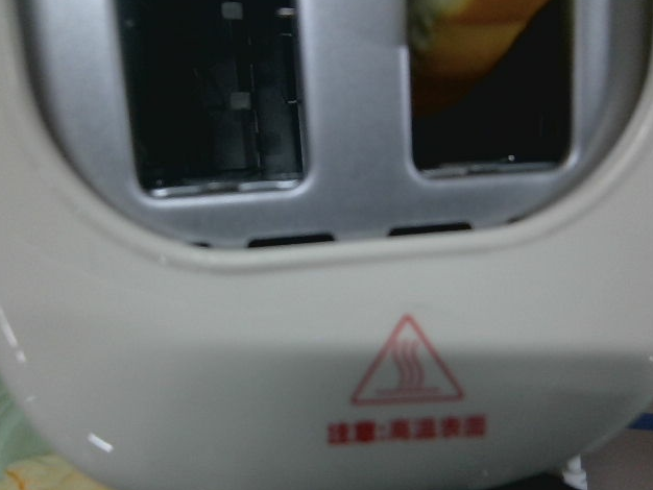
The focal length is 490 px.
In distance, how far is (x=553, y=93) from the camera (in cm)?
7.9

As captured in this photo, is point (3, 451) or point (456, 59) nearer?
point (456, 59)

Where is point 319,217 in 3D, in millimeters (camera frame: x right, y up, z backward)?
(-1, 4, -75)

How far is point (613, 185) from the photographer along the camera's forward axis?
0.07m

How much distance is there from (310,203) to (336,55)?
0.073ft

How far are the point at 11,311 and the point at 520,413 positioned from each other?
0.08 metres

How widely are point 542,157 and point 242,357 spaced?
0.194 feet

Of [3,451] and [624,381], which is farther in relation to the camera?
[3,451]

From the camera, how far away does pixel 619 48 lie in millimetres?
73

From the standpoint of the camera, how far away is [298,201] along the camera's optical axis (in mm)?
75

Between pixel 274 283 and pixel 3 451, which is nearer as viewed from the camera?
pixel 274 283

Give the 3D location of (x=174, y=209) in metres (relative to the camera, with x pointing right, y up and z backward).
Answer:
(-0.023, 0.005, -0.073)

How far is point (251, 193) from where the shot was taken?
0.246 ft

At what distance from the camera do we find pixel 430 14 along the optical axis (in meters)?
0.07

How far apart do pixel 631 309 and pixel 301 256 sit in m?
0.05

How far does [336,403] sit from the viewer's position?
7.5 centimetres

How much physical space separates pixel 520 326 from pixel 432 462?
26 mm

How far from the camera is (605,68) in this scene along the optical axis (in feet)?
0.24

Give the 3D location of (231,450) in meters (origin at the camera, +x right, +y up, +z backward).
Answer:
(-0.015, -0.032, -0.076)

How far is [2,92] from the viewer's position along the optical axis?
6.6cm

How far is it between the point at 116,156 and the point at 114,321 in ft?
0.08
